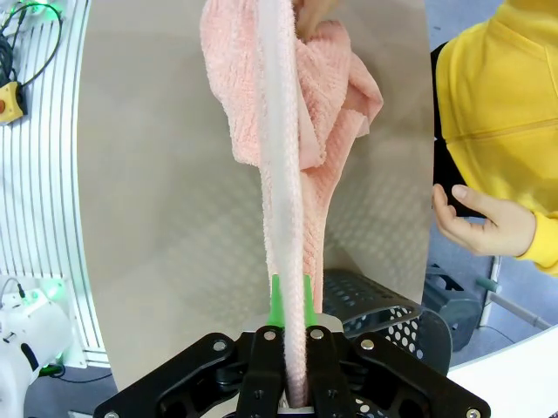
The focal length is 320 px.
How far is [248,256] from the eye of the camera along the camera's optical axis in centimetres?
48.8

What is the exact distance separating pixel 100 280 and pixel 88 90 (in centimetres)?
31.3

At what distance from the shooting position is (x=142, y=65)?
417mm

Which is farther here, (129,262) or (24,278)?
(24,278)

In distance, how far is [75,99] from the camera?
0.529 metres

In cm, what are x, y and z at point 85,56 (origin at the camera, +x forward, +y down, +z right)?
(39.8, -25.8, -31.7)

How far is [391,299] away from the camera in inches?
12.73

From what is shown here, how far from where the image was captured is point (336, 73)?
0.355m

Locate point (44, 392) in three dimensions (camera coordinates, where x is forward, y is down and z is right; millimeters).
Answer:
(1380, 1143, -1512)

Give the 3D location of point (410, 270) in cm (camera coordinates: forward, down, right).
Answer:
(53.3, 10.1, 23.6)

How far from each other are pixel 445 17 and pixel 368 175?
1522 millimetres

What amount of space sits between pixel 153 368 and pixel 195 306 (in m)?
0.164

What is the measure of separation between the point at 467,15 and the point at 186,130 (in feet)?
6.029

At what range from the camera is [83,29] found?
503 mm

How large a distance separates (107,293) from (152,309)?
8.2 centimetres

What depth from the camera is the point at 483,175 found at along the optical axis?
44.3cm

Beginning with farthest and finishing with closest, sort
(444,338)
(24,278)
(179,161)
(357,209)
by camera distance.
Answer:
(24,278), (357,209), (179,161), (444,338)

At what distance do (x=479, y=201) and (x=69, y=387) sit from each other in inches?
83.95

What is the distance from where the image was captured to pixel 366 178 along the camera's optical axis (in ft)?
1.618

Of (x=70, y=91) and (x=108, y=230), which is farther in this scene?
(x=70, y=91)

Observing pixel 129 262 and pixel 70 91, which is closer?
pixel 129 262

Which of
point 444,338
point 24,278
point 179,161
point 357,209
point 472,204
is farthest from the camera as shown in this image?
point 24,278

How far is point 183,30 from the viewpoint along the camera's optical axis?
417 millimetres
